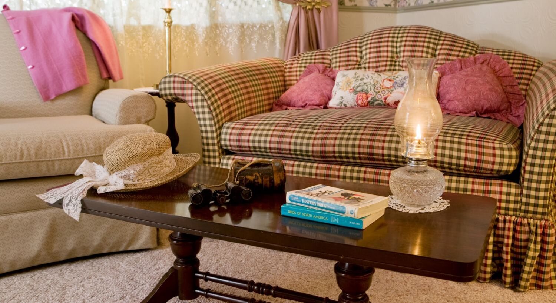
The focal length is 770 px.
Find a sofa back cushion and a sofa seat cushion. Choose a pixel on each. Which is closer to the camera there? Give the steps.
Sofa back cushion: at (403, 47), depth ≈ 339.6 cm
Sofa seat cushion: at (373, 139), depth ≈ 273.6 cm
Compare the depths: 273.6 < 339.6
Closer: sofa seat cushion
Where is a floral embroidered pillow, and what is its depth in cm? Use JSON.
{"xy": [371, 88], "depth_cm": 328.4}
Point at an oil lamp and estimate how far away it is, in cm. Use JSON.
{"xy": [417, 137], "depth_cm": 208.8}
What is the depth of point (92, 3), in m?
3.66
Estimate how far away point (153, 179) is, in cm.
228.4
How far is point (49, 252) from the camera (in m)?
2.72
